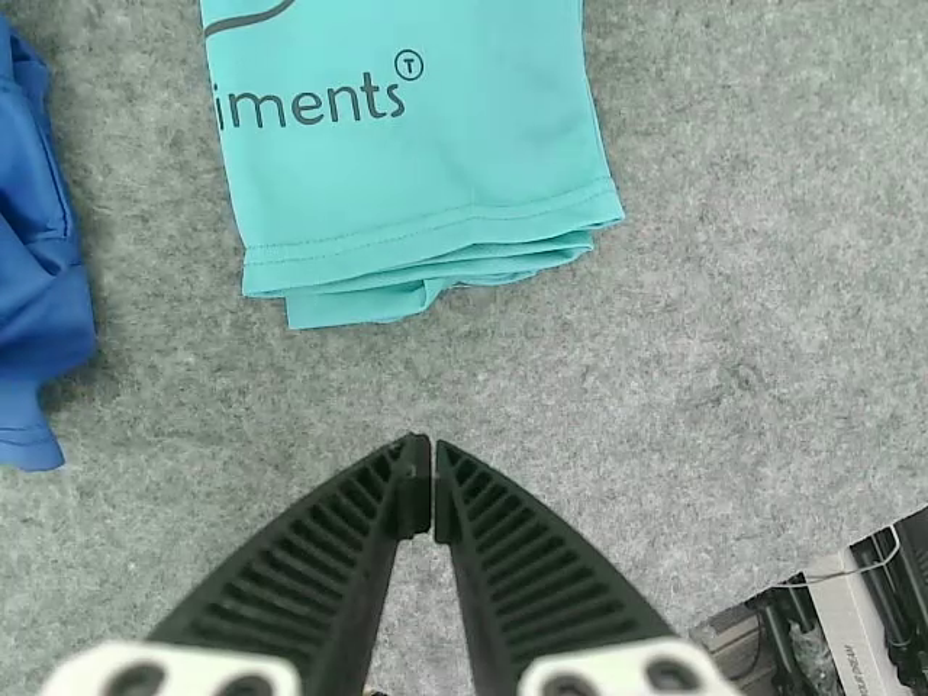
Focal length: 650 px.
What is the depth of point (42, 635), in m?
0.261
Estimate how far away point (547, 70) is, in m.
0.261
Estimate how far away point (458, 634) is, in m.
0.296
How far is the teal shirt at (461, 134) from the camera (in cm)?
25.4
